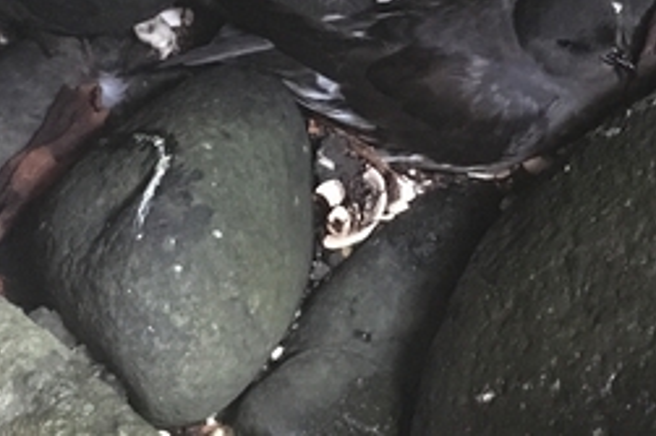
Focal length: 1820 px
Prompt: Tell me how wide the rock at [186, 241] is. [cm] Answer in JSON.
Response: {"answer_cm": 10.7}

Prompt: How far back from the lens is the rock at [186, 241] in cm? Answer in JSON.
Response: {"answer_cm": 70.9}

